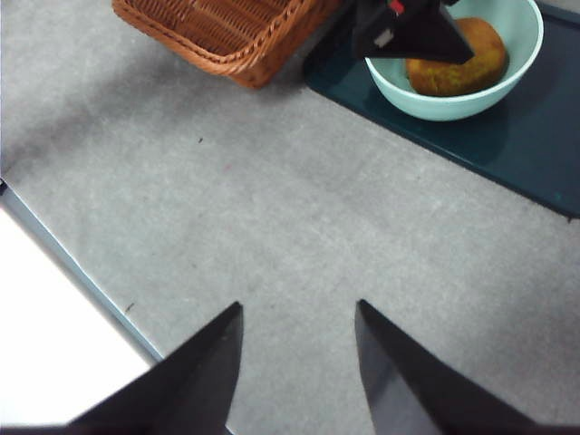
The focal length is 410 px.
Could you work out the full three-part move from my fingertips to the brownish-orange fruit near column 436, row 79? Answer in centimeters.
Right by 10.1 cm, up by 5.7 cm and forward by 21.1 cm

Please find the distance between the wicker basket near column 227, row 45 and the gripper's fingertips. Answer in centimeters.
~35.5 cm

How big is the sideways gap from the hand to the bowl near column 517, row 18, and which way? Answer in centimeters.
Right by 15.8 cm

Are my fingertips within 60 cm of the dark teal tray near column 522, row 144? (Y/N)
Y

How far ahead along the tool axis is the bowl near column 517, row 18 from the TCP? Answer in centimeters.
~22.3 cm

